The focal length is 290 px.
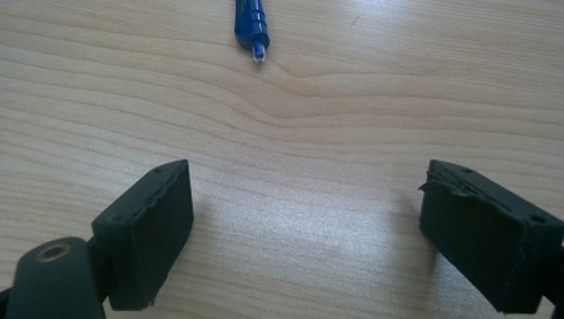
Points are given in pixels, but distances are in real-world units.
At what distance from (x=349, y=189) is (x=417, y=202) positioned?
0.083ft

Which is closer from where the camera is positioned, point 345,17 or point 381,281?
point 381,281

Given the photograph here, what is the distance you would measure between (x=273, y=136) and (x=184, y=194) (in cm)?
4.8

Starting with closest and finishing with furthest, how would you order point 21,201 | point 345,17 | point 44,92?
point 21,201
point 44,92
point 345,17

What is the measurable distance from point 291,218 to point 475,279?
0.056 m

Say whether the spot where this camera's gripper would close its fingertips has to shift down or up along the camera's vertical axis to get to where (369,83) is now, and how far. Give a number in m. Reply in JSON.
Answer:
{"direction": "up", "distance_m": 0.042}

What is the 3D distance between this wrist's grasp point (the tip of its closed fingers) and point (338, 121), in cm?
2.9

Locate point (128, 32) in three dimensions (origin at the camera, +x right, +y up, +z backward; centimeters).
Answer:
(-8.0, 6.7, -15.1)

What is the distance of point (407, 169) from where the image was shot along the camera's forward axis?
4.44 inches

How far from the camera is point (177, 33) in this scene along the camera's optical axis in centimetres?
15.0

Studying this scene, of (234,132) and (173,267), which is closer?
(173,267)

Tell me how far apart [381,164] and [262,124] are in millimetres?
51

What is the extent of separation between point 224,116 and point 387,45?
0.089 m

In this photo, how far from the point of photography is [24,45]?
14.6cm

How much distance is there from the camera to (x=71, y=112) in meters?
0.126

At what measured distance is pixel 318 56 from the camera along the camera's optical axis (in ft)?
0.463

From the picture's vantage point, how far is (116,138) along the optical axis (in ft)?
0.392

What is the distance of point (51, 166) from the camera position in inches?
4.45

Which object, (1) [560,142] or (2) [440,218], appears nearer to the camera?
(2) [440,218]

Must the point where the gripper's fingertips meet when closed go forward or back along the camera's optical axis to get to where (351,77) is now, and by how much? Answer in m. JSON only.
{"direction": "forward", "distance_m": 0.022}

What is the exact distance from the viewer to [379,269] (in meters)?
0.096

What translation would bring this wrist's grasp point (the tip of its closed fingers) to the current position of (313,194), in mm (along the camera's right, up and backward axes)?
(3, -7, 5)

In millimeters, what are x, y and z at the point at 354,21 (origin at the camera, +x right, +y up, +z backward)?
(39, 73, -153)

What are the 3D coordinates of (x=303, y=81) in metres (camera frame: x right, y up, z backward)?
(0.010, 0.036, -0.134)

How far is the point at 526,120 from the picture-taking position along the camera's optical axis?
0.123m

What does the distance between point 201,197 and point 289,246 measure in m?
0.037

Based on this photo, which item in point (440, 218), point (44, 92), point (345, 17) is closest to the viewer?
point (440, 218)
